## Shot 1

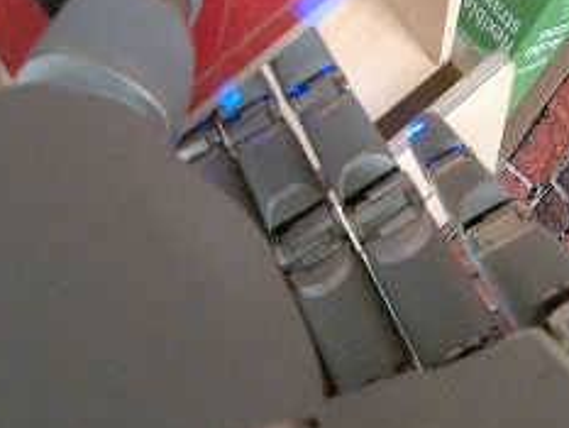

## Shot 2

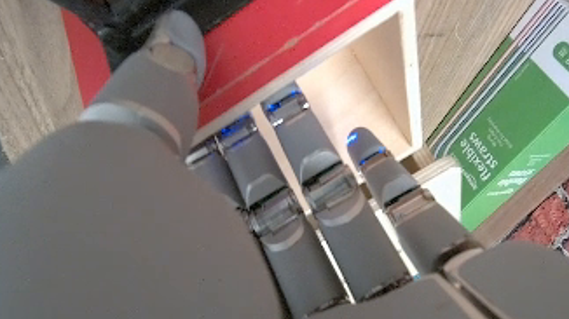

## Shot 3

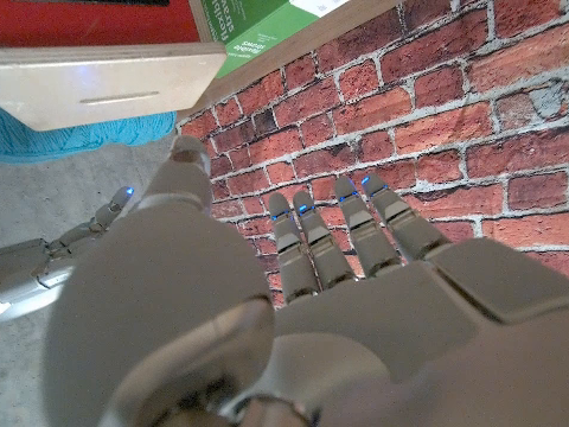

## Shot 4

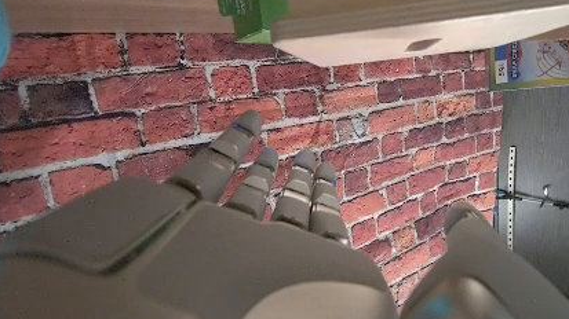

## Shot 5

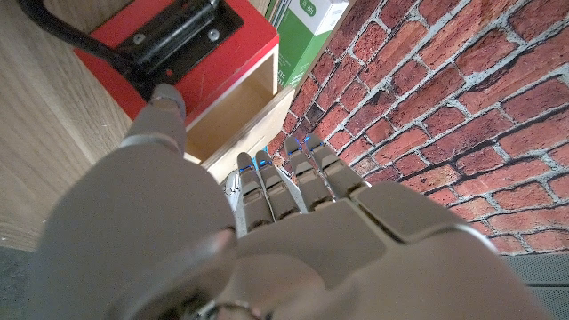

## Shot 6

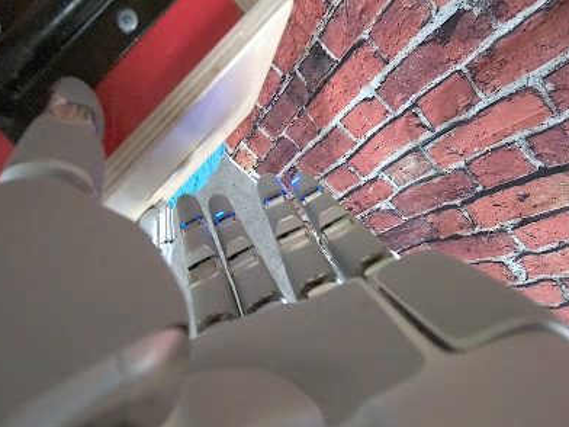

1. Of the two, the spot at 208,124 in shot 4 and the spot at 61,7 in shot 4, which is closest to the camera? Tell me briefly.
The spot at 61,7 in shot 4, I think.
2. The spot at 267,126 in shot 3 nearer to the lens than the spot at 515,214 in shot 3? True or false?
False
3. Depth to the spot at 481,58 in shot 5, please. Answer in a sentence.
Its depth is about 436mm.
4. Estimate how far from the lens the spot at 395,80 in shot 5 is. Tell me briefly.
Estimated at 563mm.
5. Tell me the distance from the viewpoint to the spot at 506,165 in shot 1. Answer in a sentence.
It's roughly 809mm from the lens.
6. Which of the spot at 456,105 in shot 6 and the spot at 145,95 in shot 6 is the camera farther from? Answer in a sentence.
The spot at 456,105 in shot 6 is the more distant one.
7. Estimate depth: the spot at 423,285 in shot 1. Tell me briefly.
107mm or so.
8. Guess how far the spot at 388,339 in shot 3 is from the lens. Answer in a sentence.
The spot at 388,339 in shot 3 sits about 58mm away.
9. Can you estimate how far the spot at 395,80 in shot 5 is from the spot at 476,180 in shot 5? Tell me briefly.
roughly 352mm
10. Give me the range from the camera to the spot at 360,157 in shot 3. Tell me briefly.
Maybe 615mm.
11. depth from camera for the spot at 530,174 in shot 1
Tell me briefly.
Looks like 778mm.
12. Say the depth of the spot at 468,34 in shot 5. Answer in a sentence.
It's about 430mm away.
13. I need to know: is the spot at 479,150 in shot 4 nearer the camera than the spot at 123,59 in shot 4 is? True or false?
False
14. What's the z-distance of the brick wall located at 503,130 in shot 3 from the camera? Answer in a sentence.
The brick wall located at 503,130 in shot 3 sits about 447mm away.
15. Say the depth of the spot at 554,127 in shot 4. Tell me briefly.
1765mm or so.
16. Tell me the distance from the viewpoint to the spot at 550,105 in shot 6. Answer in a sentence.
The camera is 510mm from the spot at 550,105 in shot 6.
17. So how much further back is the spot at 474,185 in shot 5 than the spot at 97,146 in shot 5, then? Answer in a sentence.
It's 354mm farther away.
